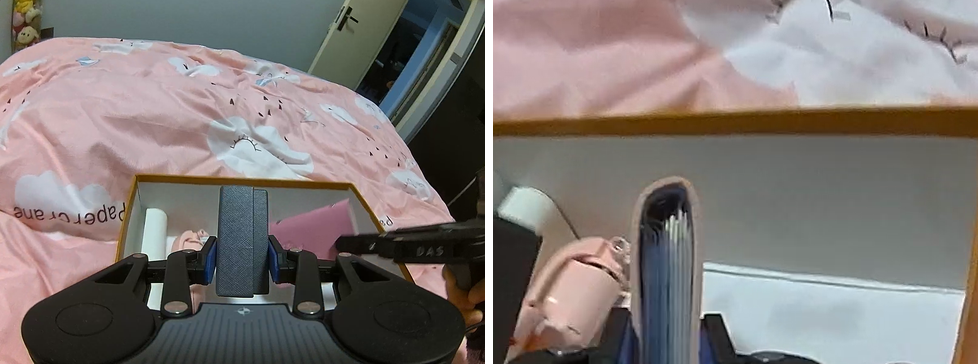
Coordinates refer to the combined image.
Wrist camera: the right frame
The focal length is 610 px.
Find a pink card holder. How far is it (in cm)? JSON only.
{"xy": [667, 318], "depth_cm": 12.2}
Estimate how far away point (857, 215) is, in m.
0.257
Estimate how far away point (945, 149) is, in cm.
21.0
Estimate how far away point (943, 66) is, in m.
0.322
